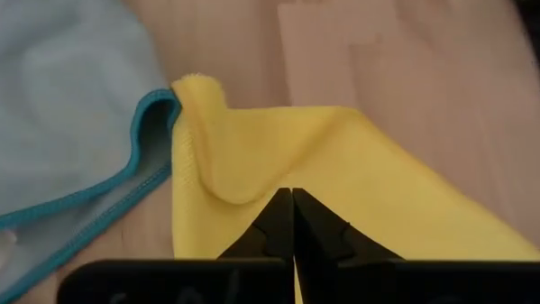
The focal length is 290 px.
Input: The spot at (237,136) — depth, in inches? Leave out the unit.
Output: 7.0
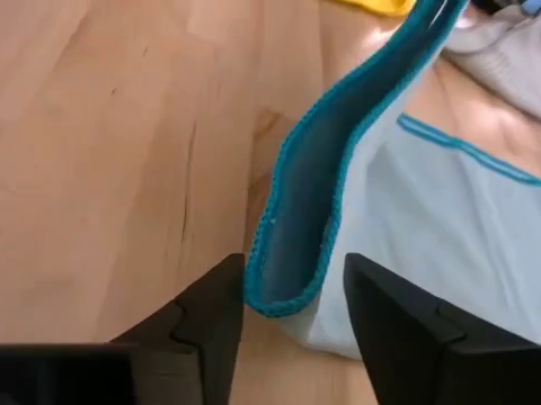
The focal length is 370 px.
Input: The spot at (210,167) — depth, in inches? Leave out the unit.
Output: 6.2
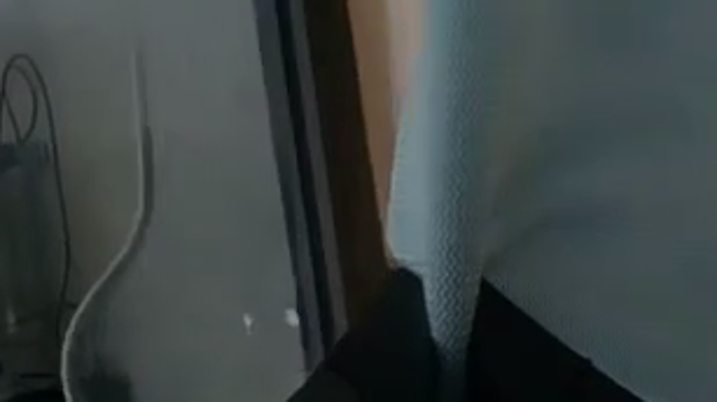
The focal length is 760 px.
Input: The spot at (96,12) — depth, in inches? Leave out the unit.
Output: 85.5
